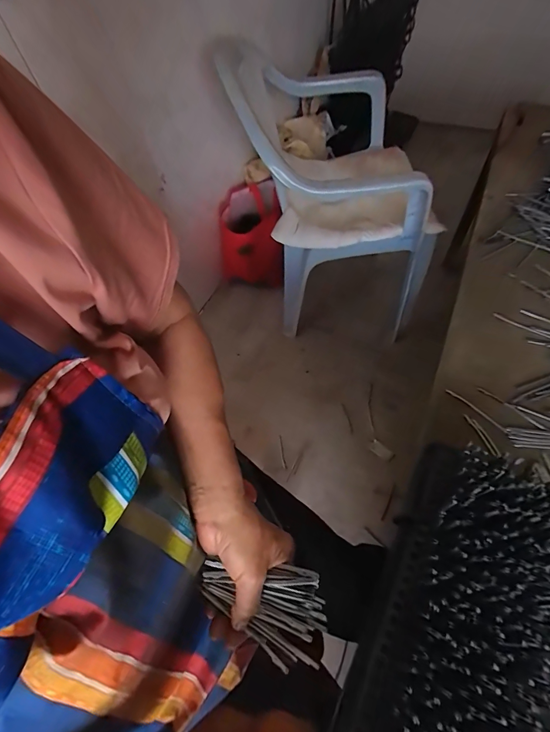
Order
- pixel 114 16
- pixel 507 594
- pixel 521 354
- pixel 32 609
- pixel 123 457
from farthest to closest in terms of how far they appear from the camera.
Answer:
pixel 114 16, pixel 521 354, pixel 507 594, pixel 123 457, pixel 32 609

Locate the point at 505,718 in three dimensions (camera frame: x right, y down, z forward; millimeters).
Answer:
(169, 258, 253)

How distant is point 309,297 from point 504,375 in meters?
0.843

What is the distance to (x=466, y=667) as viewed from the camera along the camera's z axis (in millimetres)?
271

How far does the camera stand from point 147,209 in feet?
0.897

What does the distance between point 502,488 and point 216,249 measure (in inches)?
44.83

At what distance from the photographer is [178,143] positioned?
3.317ft

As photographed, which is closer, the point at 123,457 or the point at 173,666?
the point at 123,457

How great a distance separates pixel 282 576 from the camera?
12.33 inches

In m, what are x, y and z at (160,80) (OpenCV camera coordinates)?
(-0.291, -0.728, 0.878)

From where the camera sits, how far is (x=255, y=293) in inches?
49.73

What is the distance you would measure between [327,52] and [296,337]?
107.3cm

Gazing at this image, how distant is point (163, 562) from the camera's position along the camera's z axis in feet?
0.909

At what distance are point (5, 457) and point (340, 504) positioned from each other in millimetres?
908

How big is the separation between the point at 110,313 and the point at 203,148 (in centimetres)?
101.2

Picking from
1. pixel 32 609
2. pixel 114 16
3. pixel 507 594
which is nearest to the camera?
pixel 32 609

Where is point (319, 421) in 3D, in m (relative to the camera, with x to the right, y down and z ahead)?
(0.137, 0.173, 1.066)

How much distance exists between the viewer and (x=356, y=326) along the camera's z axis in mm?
1181

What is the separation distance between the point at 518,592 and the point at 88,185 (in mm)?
453

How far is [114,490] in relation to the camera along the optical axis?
0.218 m

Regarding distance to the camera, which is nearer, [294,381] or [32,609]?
[32,609]

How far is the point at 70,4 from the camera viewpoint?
76.1cm
